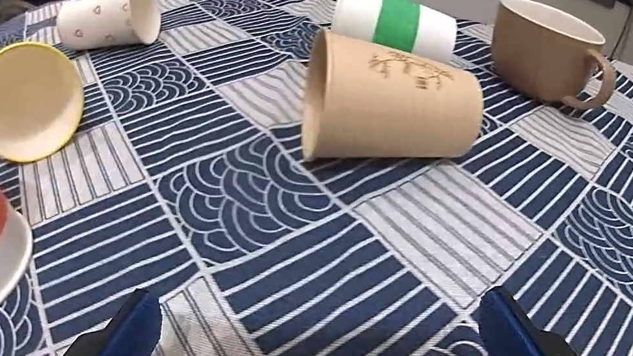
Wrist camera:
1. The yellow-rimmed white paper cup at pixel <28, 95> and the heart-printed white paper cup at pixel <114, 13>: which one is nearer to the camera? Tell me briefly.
Closer: the yellow-rimmed white paper cup
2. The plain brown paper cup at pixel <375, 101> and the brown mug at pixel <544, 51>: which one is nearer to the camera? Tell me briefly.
Closer: the plain brown paper cup
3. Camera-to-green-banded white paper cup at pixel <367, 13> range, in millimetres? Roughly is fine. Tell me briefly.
261 mm from the camera.
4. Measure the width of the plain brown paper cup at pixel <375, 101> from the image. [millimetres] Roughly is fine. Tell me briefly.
About 54 mm.
